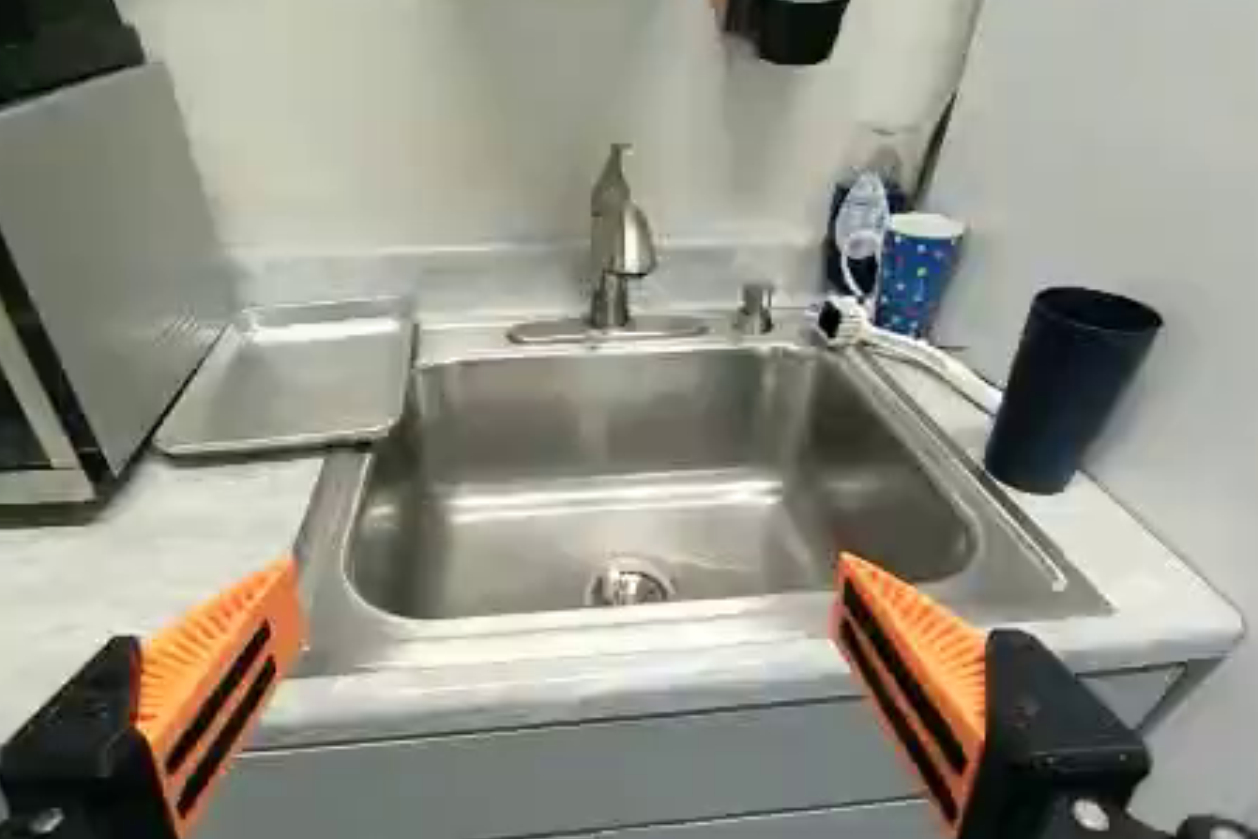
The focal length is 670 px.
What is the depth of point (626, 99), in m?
0.826
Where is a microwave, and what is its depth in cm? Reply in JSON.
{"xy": [57, 263], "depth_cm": 51.4}
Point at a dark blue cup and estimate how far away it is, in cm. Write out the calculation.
Position in the image: (1070, 387)
Opposite edges: (1011, 485), (1106, 293)
Size in pixels = √((1106 - 1011)² + (485 - 293)²) = 214 px
True size ≈ 18.1 cm
Depth = focal length × true size / size in pixels = 670 × 18.1 / 214 = 56.7 cm
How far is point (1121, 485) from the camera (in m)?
0.589
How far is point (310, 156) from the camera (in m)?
0.823
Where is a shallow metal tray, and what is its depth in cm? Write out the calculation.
Position in the image: (294, 387)
Opposite edges: (193, 385), (409, 369)
Size in pixels = √((409 - 193)² + (385 - 369)²) = 217 px
True size ≈ 23.7 cm
Depth = focal length × true size / size in pixels = 670 × 23.7 / 217 = 73.2 cm
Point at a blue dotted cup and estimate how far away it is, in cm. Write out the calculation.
Position in the image: (916, 274)
Opposite edges: (892, 331), (930, 216)
Size in pixels = √((930 - 892)² + (331 - 216)²) = 121 px
True size ≈ 13.9 cm
Depth = focal length × true size / size in pixels = 670 × 13.9 / 121 = 77.0 cm
